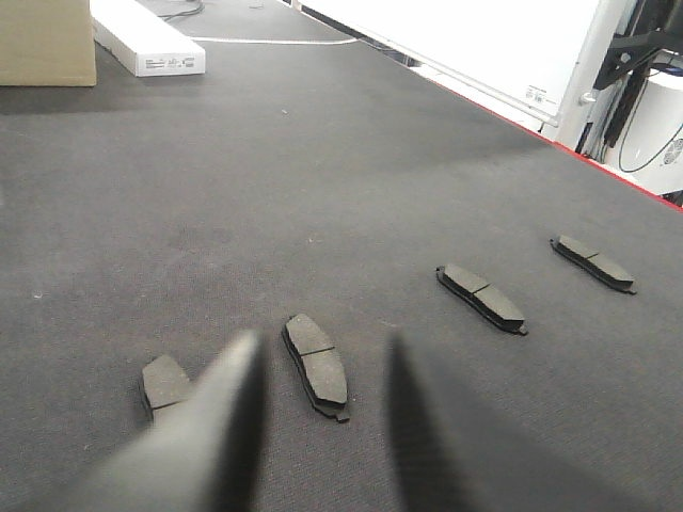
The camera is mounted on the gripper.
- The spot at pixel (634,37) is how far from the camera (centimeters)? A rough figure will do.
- 128 cm
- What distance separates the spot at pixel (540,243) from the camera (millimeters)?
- 679 mm
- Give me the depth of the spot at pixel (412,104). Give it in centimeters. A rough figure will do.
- 110 cm
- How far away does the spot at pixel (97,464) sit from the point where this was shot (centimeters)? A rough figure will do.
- 35 cm
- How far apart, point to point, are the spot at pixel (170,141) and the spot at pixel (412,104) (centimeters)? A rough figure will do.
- 54 cm
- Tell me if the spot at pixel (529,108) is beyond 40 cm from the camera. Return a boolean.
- true
